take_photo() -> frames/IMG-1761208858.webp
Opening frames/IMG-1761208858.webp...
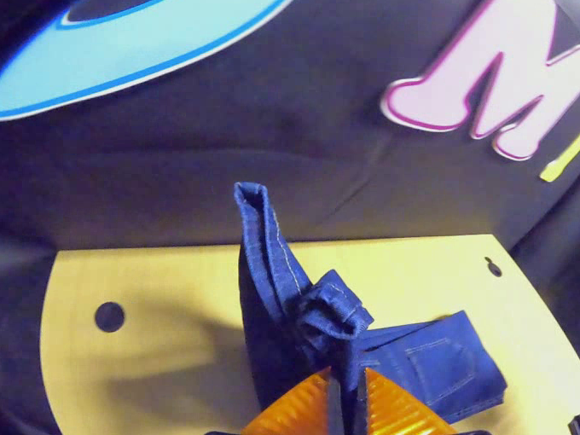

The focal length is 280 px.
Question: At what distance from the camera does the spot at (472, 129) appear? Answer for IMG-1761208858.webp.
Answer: 25.3 centimetres

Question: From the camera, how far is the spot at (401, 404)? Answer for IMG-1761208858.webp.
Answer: 7.4 centimetres

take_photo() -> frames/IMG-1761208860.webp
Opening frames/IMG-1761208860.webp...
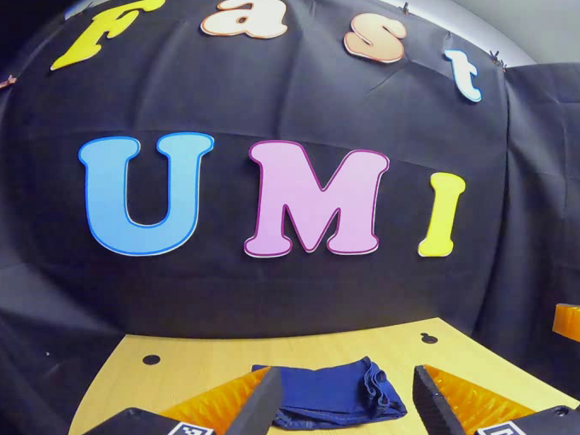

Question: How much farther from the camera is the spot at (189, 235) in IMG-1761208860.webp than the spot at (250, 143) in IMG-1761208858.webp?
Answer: 38.1 centimetres

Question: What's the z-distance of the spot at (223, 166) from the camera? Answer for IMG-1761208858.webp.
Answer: 25.4 centimetres

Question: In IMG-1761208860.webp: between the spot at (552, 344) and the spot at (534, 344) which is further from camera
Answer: the spot at (534, 344)

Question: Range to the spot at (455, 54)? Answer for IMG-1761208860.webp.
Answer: 68.1 centimetres

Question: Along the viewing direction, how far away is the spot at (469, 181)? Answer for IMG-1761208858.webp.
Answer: 35.0 centimetres

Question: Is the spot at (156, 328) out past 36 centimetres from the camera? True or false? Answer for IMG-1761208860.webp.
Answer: true

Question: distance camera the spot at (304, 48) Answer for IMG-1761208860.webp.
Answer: 60.8 centimetres

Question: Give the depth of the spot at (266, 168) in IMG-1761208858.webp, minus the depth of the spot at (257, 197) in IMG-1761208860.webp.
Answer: -36.7 centimetres

